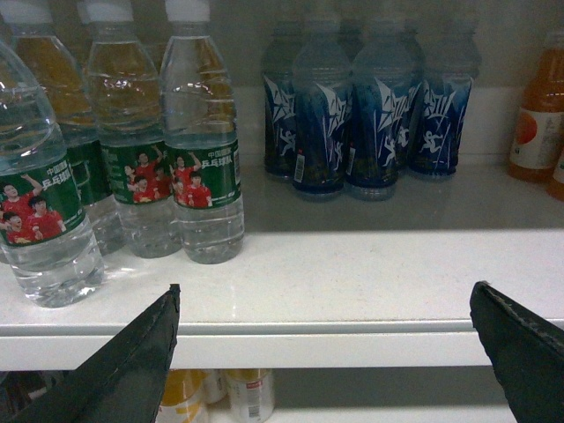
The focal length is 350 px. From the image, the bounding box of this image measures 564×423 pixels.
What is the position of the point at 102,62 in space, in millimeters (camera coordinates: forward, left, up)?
(273, 145, 122)

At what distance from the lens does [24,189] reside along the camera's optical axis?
0.775 feet

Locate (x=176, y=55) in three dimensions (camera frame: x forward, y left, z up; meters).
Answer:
(0.261, 0.083, 0.122)

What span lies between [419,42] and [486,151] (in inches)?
8.85

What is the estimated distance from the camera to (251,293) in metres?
0.308

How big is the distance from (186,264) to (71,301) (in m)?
0.099

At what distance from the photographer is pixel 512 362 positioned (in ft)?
0.275

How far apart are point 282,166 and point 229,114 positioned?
0.712 feet

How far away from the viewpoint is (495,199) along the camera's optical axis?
46.6cm

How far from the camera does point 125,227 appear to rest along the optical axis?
0.339 metres

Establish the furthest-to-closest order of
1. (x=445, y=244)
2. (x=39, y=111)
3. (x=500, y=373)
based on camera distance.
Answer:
1. (x=445, y=244)
2. (x=39, y=111)
3. (x=500, y=373)

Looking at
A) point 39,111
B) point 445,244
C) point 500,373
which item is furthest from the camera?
point 445,244

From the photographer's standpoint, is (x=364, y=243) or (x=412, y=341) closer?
(x=412, y=341)

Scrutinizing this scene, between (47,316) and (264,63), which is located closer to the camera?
(47,316)

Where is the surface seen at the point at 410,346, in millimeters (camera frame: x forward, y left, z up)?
(274, -95, -101)

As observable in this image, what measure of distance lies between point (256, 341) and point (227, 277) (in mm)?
75

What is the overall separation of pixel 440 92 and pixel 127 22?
0.370 meters

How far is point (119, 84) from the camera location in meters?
0.277

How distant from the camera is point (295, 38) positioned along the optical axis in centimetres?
43.0

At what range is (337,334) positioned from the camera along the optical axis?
273 mm

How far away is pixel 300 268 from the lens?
339 millimetres

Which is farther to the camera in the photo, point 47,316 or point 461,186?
point 461,186

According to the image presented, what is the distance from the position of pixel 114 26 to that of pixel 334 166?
27.2cm
